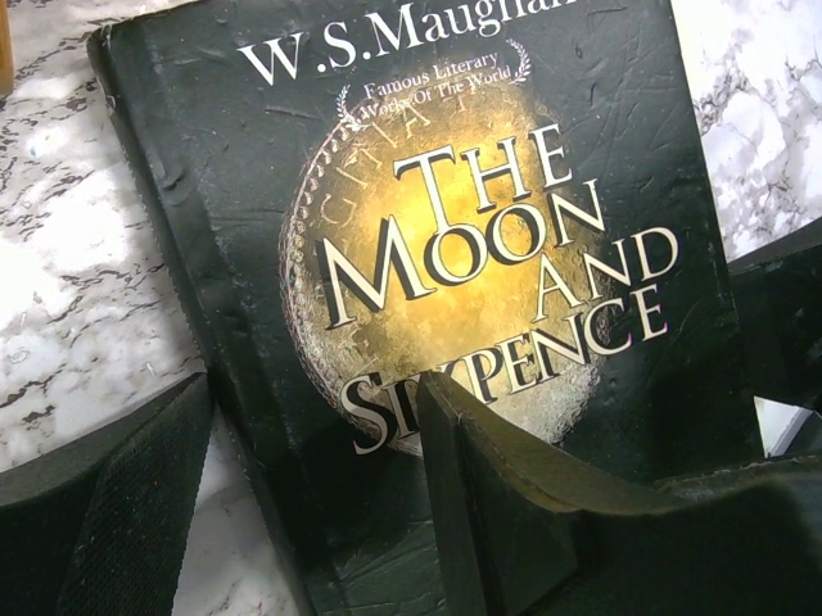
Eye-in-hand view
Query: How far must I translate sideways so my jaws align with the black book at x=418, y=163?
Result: Looks like 0.027 m to the right.
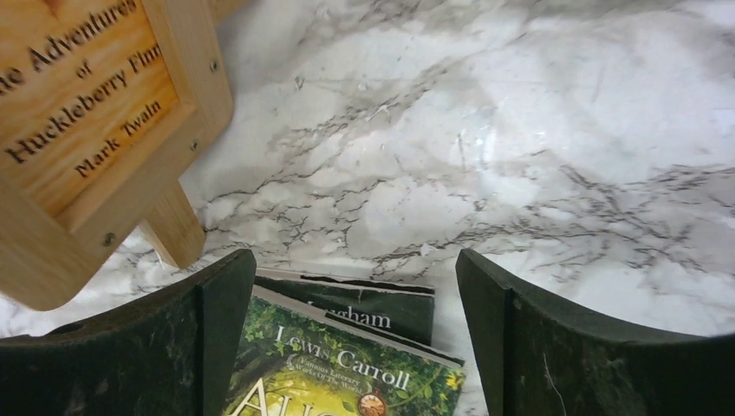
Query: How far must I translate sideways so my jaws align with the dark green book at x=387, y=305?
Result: Looks like 0.017 m to the right.
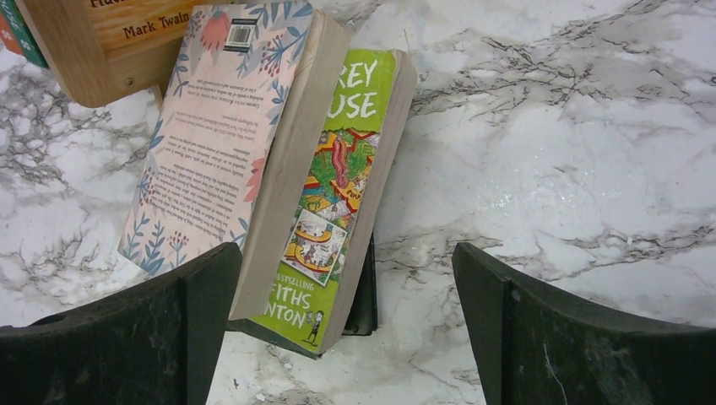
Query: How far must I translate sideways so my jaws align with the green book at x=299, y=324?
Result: Looks like 0.033 m to the left.
